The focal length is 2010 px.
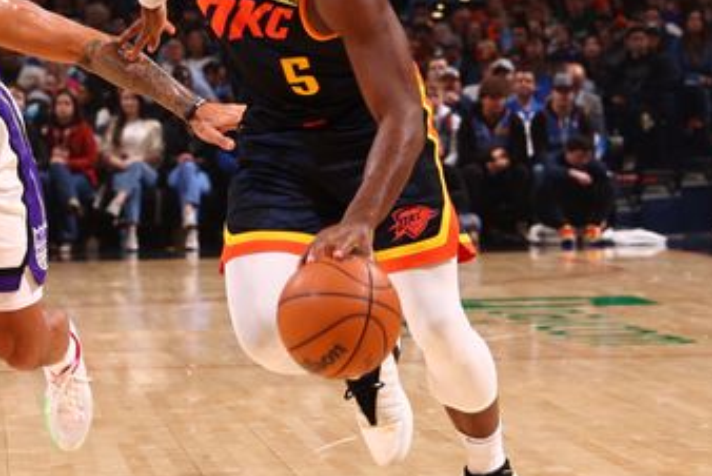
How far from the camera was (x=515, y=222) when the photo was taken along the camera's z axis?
1682 cm

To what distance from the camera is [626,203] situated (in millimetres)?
17878

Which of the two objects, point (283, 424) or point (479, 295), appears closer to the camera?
point (283, 424)

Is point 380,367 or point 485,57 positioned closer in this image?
point 380,367

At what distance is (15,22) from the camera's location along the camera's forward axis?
17.4ft

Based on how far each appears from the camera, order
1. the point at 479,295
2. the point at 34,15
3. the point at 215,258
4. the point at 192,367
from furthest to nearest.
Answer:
the point at 215,258 > the point at 479,295 > the point at 192,367 > the point at 34,15

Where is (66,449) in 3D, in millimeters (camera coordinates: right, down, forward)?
(-911, 665, 6316)

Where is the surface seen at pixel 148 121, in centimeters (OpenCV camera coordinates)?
(-165, -93, 1593)

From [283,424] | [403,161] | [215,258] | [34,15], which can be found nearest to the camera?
[403,161]

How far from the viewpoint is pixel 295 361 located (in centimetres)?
471

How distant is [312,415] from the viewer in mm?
7339

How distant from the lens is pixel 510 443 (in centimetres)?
667

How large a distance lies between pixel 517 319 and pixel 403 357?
5.12 ft

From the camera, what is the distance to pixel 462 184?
1584 cm

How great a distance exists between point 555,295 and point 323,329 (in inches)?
294

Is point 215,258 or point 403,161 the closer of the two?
point 403,161

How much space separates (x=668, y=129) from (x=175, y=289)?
6706 millimetres

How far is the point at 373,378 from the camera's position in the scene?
17.7 feet

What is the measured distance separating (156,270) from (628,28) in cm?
580

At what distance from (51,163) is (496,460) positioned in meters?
11.0

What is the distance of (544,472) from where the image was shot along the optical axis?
612 cm

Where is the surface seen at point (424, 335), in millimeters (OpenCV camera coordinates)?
(171, 245, 5064)

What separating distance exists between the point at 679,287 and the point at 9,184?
7.29 m
